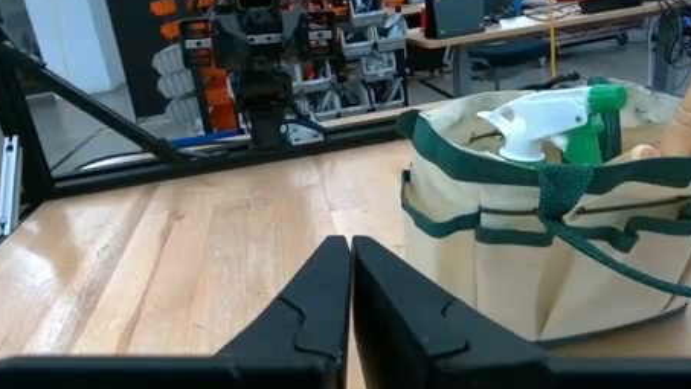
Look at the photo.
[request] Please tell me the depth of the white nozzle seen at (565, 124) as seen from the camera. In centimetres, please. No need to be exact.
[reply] About 30 centimetres.
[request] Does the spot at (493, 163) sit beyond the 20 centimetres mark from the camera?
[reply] yep
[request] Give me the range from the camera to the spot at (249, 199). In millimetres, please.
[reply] The camera is 630 millimetres from the spot at (249, 199).
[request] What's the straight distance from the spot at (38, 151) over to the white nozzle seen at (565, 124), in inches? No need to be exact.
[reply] approx 28 inches
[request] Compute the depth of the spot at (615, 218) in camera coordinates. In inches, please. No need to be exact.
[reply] About 11 inches.
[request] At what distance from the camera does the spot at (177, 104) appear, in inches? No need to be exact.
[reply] Looks like 112 inches.
